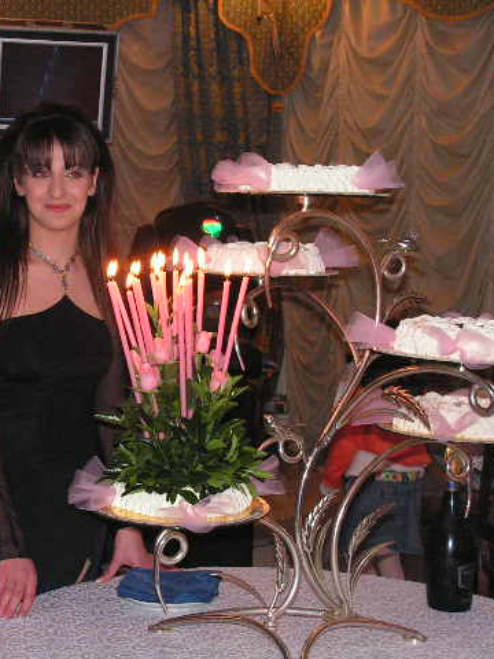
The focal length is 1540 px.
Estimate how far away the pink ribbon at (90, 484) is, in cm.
288.0
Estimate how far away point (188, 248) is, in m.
3.12
